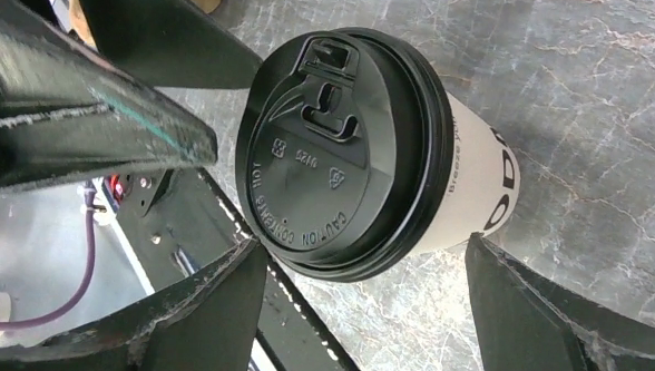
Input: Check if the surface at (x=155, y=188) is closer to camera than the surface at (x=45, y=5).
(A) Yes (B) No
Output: (B)
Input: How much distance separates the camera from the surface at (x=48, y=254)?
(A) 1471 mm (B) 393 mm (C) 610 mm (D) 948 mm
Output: (C)
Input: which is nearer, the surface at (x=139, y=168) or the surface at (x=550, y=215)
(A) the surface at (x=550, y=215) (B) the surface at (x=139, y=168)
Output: (B)
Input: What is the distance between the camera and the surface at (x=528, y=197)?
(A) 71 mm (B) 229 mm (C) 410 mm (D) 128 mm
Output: (B)
